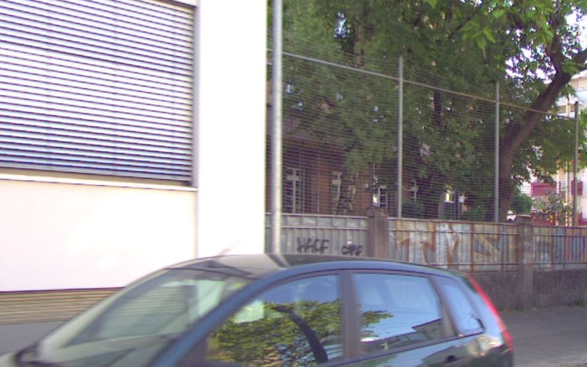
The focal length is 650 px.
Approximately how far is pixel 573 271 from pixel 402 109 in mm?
5472

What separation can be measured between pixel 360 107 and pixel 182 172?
13.4ft

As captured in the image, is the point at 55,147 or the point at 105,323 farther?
the point at 55,147

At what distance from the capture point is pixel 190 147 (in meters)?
8.83

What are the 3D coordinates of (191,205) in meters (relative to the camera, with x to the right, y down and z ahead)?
(-1.29, 0.29, 8.68)

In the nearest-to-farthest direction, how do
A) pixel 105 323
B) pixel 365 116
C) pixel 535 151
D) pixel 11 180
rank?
pixel 105 323 < pixel 11 180 < pixel 365 116 < pixel 535 151

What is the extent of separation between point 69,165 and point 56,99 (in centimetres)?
72

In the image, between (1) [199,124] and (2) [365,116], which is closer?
(1) [199,124]

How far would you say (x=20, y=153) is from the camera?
7.83 meters

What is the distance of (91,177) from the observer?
26.9ft

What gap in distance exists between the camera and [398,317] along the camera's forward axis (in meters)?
4.26

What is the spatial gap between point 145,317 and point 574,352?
655 cm

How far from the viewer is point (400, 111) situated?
11.4 m

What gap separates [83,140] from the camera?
8.11m

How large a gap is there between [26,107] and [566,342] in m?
7.41

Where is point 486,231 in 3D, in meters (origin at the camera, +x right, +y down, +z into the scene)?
(3.71, 0.88, 12.19)

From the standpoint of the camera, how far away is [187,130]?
8.82 meters

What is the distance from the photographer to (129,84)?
845 cm

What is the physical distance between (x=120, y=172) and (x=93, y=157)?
1.11 ft

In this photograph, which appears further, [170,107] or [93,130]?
[170,107]

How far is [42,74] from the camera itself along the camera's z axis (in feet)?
26.0

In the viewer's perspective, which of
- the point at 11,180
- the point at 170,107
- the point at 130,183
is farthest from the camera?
the point at 170,107

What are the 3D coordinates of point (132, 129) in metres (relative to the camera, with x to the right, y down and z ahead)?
(-1.94, -0.61, 8.43)
